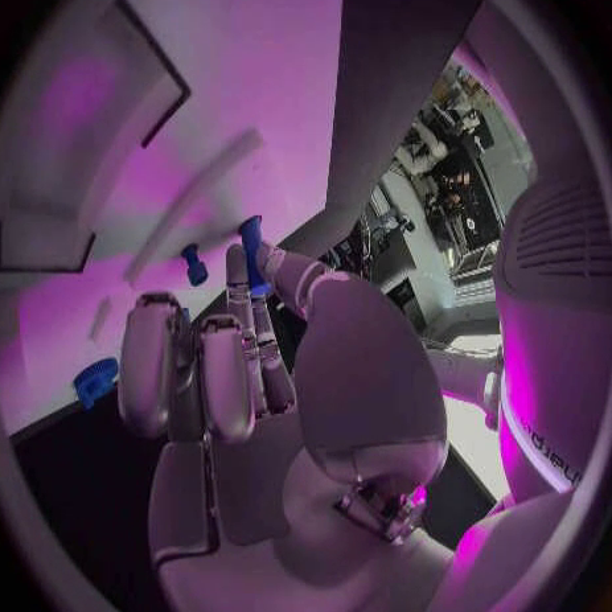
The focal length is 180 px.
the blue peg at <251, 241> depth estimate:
4.8 inches
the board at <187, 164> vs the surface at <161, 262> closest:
the board at <187, 164>
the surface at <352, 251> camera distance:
27.8 inches
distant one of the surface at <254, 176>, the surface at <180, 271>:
the surface at <180, 271>
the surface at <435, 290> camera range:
105.2 inches
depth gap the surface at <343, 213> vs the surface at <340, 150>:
7.3 inches
